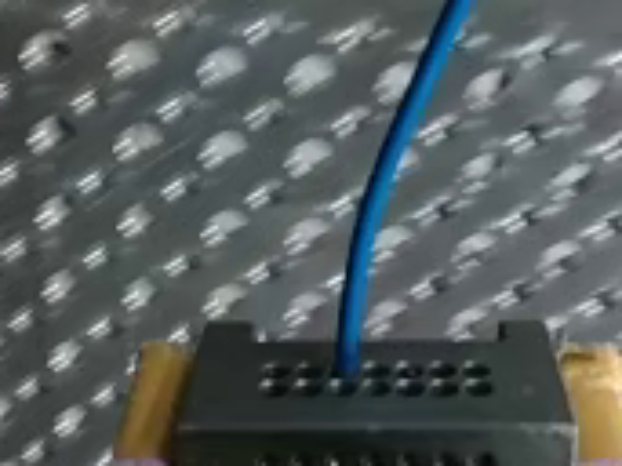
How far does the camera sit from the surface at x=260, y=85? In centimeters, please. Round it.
25

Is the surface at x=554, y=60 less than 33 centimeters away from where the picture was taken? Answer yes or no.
yes

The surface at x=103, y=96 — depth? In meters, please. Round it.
0.25

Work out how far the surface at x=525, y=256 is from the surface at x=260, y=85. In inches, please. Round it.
3

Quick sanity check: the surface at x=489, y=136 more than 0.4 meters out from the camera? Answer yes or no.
no

